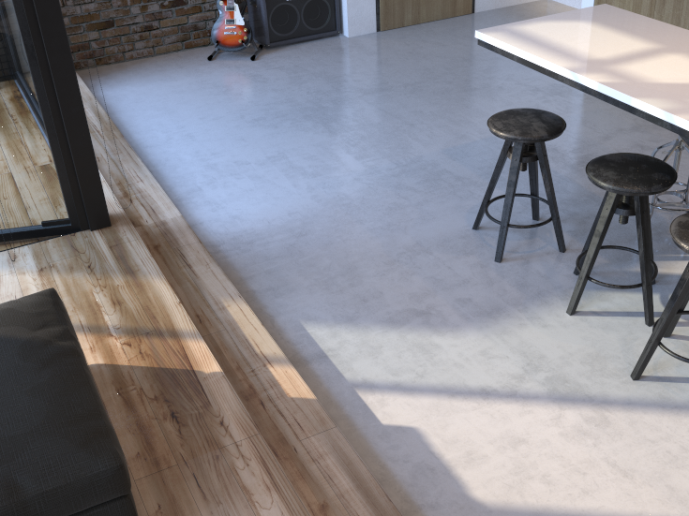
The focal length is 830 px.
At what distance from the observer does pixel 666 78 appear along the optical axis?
340cm

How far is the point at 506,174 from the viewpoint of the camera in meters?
4.75

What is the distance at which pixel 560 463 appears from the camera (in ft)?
9.30

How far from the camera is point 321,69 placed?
643 cm

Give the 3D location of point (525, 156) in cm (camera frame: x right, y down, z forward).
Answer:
(83, -46, 382)

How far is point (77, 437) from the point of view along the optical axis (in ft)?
7.39

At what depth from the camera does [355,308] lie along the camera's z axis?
3688 millimetres

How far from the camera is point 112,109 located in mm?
5928

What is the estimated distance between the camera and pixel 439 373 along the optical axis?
10.8 ft

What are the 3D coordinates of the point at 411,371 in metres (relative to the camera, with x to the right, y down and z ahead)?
(0.27, 0.45, 3.30)

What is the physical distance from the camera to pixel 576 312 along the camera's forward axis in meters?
3.58

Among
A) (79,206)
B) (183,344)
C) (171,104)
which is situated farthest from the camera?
(171,104)

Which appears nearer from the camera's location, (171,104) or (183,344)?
(183,344)

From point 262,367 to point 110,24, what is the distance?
4381 millimetres

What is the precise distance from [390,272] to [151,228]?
1.24m

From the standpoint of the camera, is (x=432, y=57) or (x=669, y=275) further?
(x=432, y=57)

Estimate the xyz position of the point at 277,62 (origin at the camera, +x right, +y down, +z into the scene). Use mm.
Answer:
(-526, -1550, 6637)

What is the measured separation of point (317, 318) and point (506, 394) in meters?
0.92

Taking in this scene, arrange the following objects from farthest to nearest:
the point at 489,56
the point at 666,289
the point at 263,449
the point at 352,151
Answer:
the point at 489,56 → the point at 352,151 → the point at 666,289 → the point at 263,449

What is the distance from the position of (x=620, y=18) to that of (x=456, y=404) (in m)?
2.23

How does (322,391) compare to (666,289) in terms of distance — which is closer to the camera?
(322,391)

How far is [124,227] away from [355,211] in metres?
1.21

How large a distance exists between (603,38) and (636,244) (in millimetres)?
993
